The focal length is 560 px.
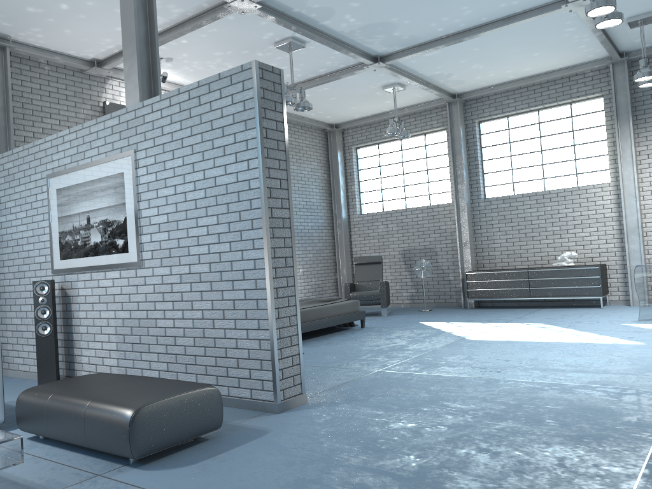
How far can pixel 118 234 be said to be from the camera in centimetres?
501

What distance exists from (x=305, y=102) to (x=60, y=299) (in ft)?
12.9

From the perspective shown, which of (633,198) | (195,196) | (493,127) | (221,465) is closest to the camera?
(221,465)

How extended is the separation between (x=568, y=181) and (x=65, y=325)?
27.1 feet

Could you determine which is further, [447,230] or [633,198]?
[447,230]

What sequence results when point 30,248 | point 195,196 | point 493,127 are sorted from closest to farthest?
point 195,196 < point 30,248 < point 493,127

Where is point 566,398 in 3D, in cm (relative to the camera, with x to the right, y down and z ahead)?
(163, 104, 381)

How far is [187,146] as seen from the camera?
446 cm

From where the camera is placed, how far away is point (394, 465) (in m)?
2.81

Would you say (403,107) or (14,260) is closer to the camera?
(14,260)

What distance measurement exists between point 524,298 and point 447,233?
206 centimetres

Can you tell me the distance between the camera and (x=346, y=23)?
708 cm

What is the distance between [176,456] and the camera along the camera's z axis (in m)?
3.17

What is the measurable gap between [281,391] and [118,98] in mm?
5996

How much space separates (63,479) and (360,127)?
1019cm

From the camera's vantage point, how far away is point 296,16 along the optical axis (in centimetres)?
680

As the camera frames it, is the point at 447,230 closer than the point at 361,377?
No

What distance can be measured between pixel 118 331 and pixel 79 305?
66 centimetres

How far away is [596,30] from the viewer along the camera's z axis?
7.57 metres

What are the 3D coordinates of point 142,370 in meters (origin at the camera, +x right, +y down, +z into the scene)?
(-1.58, 1.08, 4.86)

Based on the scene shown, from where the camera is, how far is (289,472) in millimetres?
2810

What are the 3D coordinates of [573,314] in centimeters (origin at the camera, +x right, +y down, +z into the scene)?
(366, 104, 835)

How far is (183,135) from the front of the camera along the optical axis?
14.7 ft
